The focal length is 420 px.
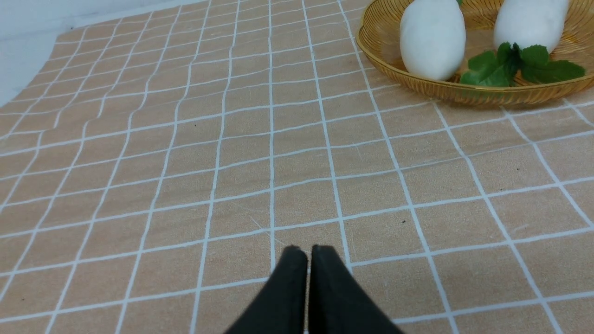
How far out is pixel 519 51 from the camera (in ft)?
1.120

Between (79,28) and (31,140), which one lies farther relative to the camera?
(79,28)

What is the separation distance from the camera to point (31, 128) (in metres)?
0.460

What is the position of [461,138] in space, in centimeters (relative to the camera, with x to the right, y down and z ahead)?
(12.6, -2.6, 32.6)

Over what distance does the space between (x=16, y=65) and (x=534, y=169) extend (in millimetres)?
674

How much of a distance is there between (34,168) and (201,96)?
0.571ft

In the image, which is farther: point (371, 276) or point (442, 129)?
point (442, 129)

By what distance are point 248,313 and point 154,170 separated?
1.020 feet

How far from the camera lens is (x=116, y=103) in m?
0.471

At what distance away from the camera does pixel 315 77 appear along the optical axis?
43.8 centimetres

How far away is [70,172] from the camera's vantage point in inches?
15.19

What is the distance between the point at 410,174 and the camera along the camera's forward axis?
0.307 m

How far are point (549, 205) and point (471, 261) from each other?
0.223 feet

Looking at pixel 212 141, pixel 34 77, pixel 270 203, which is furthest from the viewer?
pixel 34 77

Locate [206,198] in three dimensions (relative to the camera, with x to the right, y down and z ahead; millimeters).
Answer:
(-72, 21, 327)

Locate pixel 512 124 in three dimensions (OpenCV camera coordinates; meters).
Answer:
(0.166, -0.038, 0.328)

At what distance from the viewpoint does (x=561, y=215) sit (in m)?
0.258

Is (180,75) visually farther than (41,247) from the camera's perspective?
Yes

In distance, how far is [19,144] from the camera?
439 mm

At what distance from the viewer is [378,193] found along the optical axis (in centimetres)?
29.8

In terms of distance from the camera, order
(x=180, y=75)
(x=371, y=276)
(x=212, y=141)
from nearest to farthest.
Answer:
(x=371, y=276) → (x=212, y=141) → (x=180, y=75)

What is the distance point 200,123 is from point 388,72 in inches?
7.22

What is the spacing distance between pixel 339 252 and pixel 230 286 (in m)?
0.071
